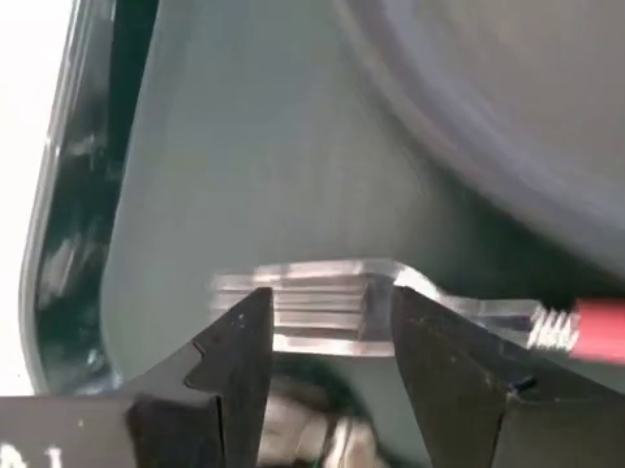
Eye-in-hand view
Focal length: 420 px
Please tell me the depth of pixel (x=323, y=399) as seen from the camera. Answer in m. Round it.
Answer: About 0.15 m
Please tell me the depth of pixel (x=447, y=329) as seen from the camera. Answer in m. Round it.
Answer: About 0.08 m
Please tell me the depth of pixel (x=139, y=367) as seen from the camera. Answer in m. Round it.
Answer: About 0.17 m
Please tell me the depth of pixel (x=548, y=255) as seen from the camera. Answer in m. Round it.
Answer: About 0.13 m
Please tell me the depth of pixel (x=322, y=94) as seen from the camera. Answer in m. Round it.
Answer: About 0.15 m
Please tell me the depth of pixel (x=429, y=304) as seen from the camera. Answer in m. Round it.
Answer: About 0.09 m
